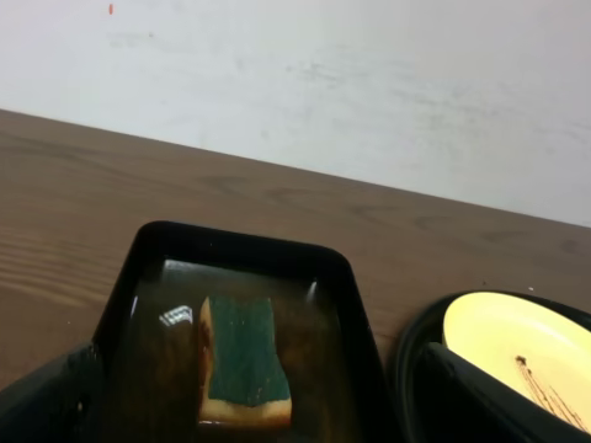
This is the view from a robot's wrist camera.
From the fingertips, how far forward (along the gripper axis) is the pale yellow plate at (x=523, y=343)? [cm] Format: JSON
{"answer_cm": 20.6}
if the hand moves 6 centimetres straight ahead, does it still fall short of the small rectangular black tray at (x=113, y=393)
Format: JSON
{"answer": true}
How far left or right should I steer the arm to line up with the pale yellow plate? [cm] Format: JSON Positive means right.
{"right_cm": 24.2}
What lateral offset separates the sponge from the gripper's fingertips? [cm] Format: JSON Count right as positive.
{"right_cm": -0.8}
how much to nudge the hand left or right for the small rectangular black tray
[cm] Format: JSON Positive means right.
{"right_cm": -9.1}
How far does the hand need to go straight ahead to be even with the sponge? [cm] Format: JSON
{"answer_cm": 9.9}
